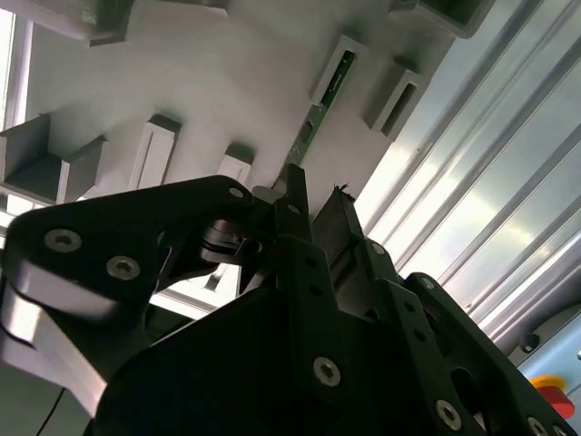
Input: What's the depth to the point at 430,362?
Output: 75 mm
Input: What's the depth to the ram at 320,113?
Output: 201 mm
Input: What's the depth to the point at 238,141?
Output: 218 mm
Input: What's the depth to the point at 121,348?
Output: 65 mm
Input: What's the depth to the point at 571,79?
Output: 206 mm
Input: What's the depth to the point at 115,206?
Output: 82 mm
